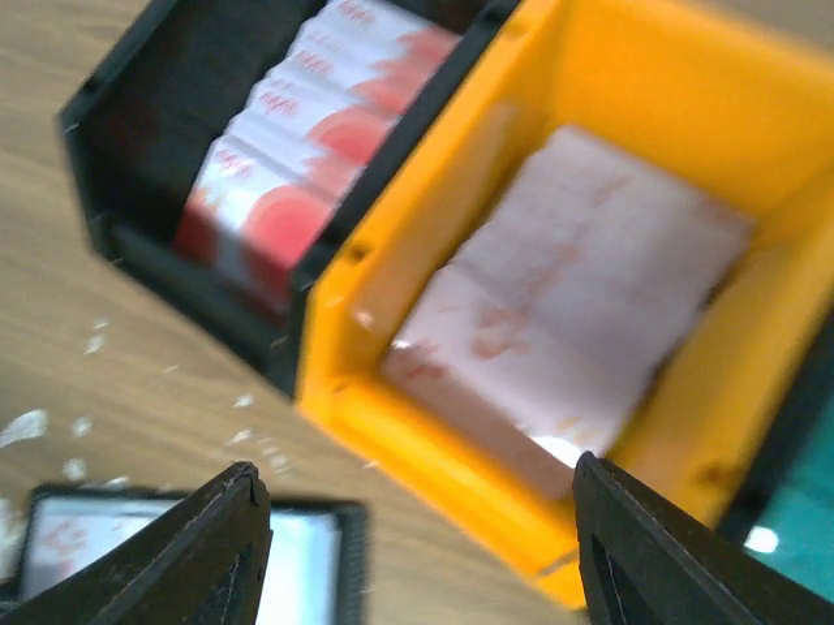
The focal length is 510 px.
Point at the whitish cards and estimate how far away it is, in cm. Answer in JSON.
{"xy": [574, 313], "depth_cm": 19.6}
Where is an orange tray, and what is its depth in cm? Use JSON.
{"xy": [429, 431], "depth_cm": 17.3}
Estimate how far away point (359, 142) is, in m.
0.224
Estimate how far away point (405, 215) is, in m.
0.154
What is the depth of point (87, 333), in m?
0.248
